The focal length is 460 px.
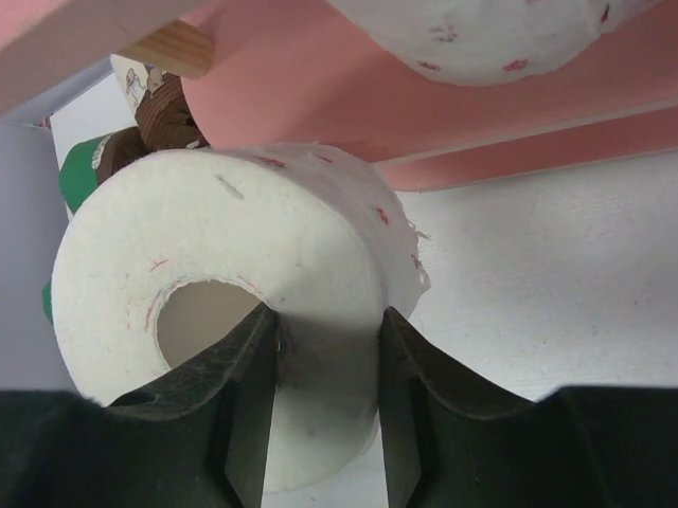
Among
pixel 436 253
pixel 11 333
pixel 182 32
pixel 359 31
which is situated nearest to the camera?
pixel 359 31

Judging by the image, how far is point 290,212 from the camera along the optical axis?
124 mm

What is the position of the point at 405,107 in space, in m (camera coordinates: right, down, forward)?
(0.031, -0.069, 0.215)

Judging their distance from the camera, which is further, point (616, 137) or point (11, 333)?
point (11, 333)

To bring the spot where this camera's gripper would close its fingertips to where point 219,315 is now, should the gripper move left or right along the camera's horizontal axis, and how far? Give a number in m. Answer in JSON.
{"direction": "left", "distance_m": 0.033}

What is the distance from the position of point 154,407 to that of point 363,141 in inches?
7.31

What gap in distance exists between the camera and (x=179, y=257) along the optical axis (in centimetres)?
13.1

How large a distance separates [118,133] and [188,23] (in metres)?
0.286

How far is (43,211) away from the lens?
2.405ft

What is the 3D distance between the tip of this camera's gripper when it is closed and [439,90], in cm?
11.9

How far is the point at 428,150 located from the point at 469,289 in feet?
0.706

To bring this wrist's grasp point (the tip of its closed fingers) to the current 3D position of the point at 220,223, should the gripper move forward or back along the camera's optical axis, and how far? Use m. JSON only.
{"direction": "back", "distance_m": 0.022}

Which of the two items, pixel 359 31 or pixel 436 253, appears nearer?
pixel 359 31

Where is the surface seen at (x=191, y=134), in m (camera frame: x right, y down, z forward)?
(-0.161, -0.129, 0.496)

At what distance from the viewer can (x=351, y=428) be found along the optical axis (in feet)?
0.454

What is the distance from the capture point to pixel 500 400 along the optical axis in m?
0.072

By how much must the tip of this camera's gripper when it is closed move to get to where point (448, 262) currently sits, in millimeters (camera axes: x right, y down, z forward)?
(101, -10, 258)

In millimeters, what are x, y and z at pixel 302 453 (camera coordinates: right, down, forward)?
(-11, 62, 142)

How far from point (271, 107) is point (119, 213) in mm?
145

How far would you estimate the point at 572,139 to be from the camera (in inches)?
12.84

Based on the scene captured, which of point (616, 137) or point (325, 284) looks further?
point (616, 137)

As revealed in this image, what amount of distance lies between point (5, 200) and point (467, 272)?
69.0cm

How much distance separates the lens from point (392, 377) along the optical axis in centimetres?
10.3

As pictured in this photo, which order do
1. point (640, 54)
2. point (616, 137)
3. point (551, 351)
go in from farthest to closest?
point (551, 351) → point (616, 137) → point (640, 54)

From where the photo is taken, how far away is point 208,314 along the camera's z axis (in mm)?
143

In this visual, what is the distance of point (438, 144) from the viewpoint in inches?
8.24

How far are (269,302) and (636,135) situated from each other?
0.295 m
